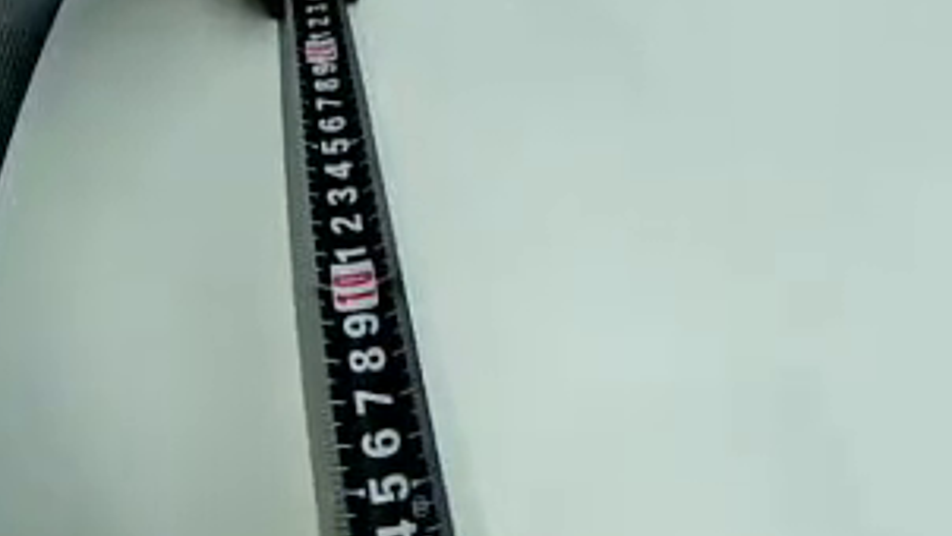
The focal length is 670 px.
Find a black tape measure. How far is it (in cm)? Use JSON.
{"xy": [383, 499], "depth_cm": 12.7}
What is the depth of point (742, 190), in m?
0.183
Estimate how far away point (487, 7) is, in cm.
23.9
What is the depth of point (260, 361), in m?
0.161
